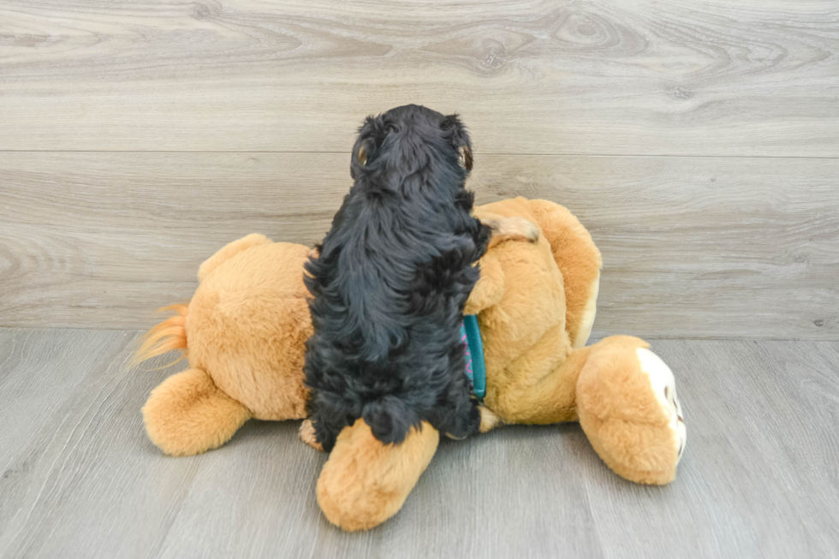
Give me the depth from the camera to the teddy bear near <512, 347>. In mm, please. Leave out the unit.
661
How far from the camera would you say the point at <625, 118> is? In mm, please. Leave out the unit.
771
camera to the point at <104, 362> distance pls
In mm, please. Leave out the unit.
846
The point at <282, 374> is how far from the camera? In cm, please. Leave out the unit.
69.0
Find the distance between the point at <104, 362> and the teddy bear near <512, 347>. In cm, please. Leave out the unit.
45.0
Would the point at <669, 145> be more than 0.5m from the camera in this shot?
yes
